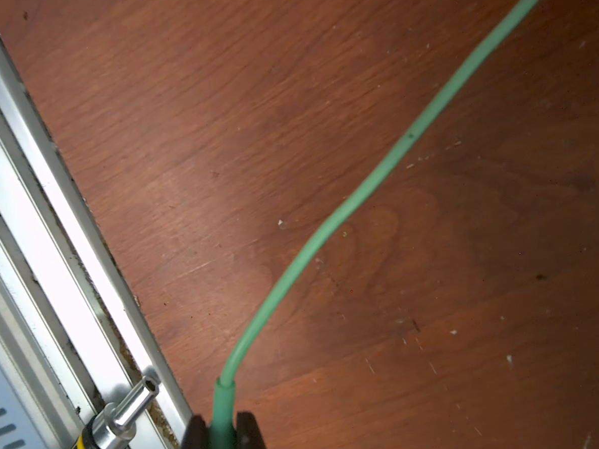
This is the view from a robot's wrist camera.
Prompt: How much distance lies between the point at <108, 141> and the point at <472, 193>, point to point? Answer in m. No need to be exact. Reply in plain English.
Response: Between the point at <108, 141> and the point at <472, 193>, the distance is 0.17 meters.

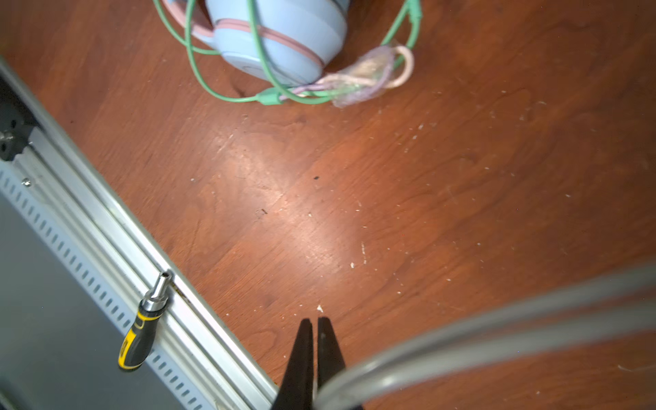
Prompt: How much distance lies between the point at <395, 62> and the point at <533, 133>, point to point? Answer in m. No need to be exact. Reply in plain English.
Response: Between the point at <395, 62> and the point at <533, 133>, the distance is 0.12 meters.

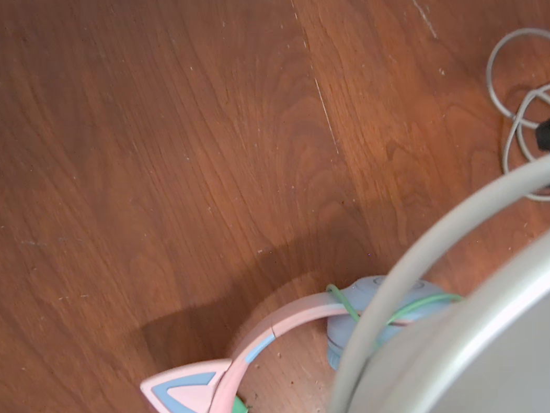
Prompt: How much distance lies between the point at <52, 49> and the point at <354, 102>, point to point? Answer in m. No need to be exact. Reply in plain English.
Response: Between the point at <52, 49> and the point at <354, 102>, the distance is 0.19 meters.

